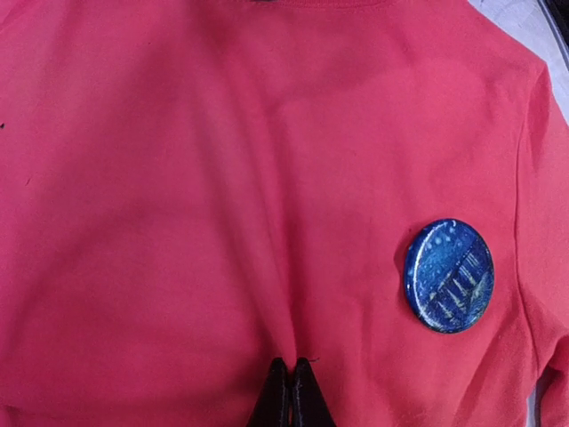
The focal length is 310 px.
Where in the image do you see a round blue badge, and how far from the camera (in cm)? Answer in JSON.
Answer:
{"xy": [449, 277], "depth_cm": 10.6}

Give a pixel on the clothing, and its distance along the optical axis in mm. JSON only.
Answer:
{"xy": [179, 178], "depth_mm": 108}

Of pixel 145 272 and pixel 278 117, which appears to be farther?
pixel 278 117

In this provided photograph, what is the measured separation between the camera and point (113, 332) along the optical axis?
3.53 inches

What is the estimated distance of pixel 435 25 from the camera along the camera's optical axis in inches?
6.08

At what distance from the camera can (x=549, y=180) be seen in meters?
0.133

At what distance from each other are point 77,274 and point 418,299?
121 millimetres

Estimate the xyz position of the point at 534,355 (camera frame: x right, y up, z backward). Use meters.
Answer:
(0.115, -0.065, -0.102)

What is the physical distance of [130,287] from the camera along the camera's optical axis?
0.311ft

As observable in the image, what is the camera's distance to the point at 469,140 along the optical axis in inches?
5.14

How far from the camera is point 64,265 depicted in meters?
0.092

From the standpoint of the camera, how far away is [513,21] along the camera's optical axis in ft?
0.581

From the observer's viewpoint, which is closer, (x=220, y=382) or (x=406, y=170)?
(x=220, y=382)

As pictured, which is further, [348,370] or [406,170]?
[406,170]

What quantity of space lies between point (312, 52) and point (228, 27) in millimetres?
41

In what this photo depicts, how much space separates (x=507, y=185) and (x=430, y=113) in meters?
0.053

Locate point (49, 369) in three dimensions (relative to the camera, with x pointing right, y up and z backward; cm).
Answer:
(-8.5, -5.6, -8.1)

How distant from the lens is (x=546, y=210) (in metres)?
0.126

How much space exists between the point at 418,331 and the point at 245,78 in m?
0.119
